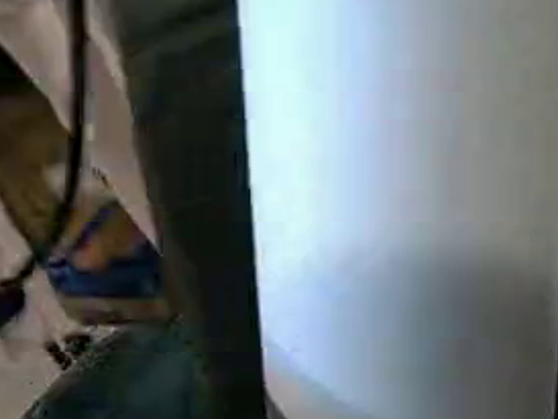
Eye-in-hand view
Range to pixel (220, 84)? 49.5 cm
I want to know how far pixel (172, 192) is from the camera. 40.7 cm
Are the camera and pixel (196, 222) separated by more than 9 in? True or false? true
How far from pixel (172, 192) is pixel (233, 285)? 9.4 cm
